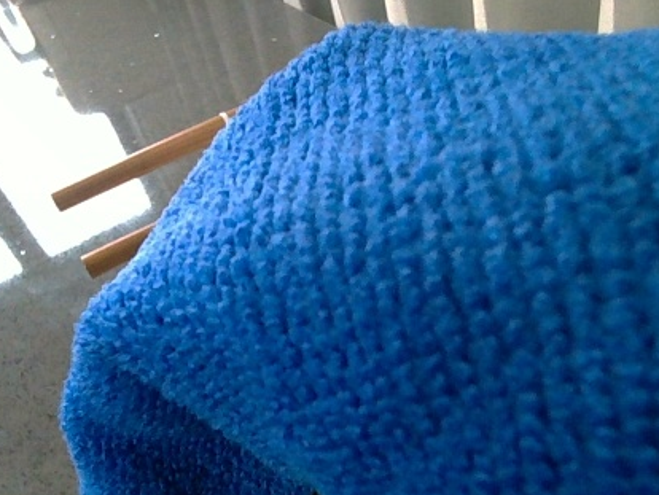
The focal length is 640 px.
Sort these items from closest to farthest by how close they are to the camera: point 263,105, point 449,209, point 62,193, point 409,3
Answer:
point 449,209
point 263,105
point 62,193
point 409,3

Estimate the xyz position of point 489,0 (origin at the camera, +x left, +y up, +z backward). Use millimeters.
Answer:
(-136, 209, -538)

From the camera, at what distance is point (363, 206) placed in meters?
0.06

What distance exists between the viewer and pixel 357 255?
0.198ft

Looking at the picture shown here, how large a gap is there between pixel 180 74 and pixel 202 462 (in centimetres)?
76.8

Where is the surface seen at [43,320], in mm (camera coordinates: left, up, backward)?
(229, -59, -507)

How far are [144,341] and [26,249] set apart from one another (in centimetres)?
57.8

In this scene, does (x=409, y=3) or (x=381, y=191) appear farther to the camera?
(x=409, y=3)

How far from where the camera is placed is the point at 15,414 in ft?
1.44

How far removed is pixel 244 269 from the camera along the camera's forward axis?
64mm

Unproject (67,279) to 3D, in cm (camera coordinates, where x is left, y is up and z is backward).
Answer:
(22.3, -2.7, -54.1)

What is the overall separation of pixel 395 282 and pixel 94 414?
43 millimetres

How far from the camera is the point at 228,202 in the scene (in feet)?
0.23

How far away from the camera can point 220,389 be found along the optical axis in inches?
2.62

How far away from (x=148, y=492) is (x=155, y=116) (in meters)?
0.68

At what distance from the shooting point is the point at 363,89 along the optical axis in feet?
0.24

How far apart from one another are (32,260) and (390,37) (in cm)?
56.5

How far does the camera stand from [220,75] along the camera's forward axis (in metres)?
0.77

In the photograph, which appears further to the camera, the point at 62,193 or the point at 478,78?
the point at 62,193

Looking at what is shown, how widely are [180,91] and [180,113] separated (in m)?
0.06

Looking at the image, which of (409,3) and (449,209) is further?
(409,3)

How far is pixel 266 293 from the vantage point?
63 millimetres

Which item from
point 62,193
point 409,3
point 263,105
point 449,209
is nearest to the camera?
point 449,209
